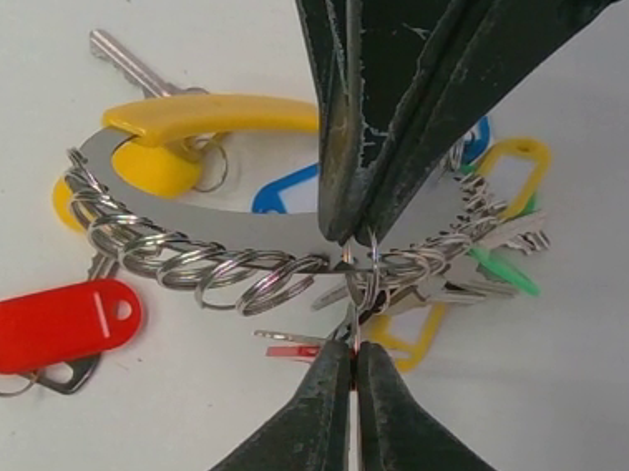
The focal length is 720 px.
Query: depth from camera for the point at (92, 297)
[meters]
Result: It's 0.223 m away.
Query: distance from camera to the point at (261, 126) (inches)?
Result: That's 9.0 in.
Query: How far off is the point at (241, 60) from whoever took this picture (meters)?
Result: That's 0.251 m.
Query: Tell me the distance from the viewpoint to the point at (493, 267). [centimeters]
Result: About 26.1 cm.
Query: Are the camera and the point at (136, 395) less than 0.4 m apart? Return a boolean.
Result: True
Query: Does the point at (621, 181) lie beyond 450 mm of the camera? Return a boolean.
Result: False
